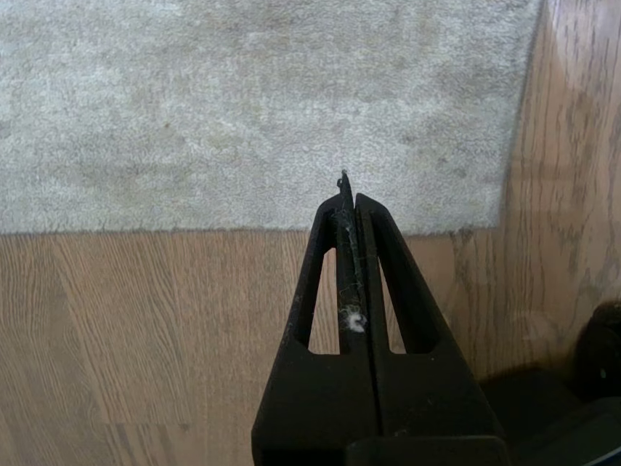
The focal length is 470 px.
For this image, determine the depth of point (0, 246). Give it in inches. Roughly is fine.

21

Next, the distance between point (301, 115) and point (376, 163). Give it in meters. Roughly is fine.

0.08

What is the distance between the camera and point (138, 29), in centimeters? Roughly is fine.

42

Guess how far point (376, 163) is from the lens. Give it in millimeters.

456

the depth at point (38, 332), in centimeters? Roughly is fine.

57

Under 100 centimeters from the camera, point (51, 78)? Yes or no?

yes

